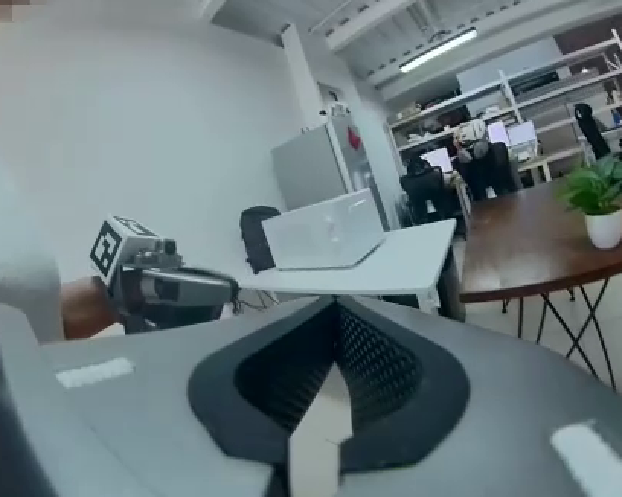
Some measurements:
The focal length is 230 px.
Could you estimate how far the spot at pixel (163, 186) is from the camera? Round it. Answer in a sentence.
It's roughly 1.2m from the lens.

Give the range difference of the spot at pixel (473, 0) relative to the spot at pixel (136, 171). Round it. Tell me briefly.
About 0.3m further away.

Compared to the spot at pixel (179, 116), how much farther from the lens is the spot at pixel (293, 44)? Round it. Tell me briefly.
0.6m more distance.

